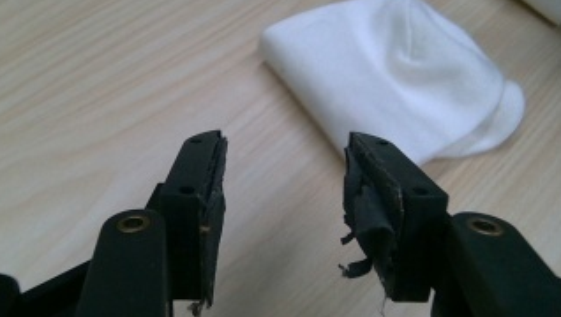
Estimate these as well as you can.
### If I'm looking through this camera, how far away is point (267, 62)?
175 mm

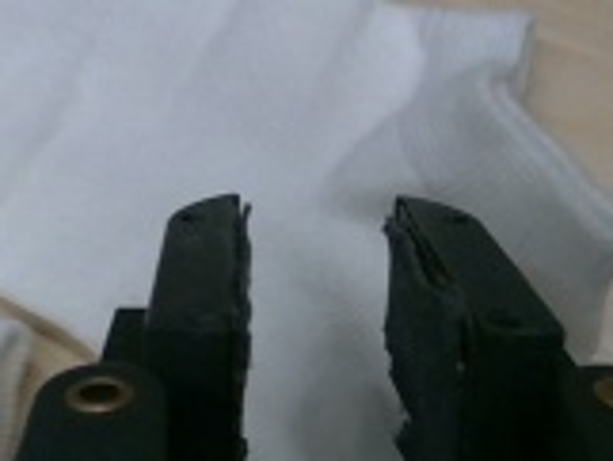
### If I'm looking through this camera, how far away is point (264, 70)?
156 mm

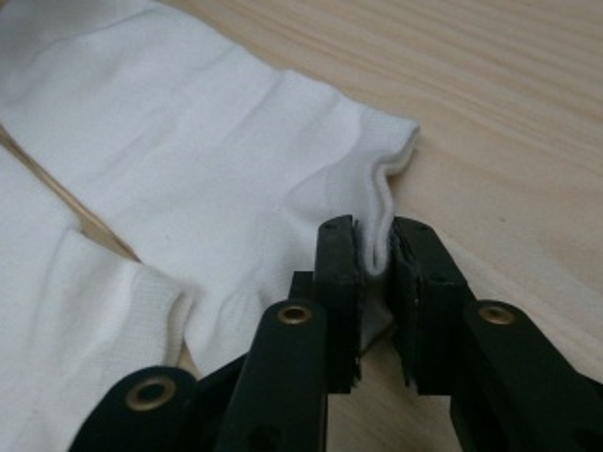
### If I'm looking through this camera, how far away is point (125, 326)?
96 mm

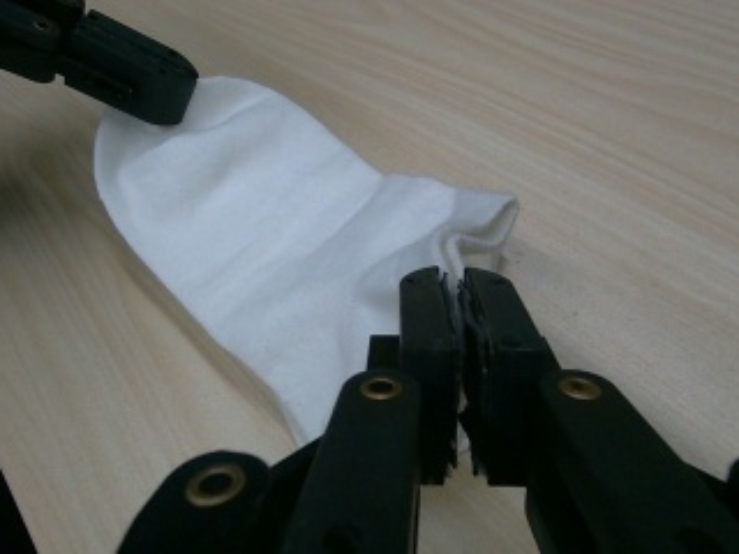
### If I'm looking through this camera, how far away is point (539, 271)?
161 mm

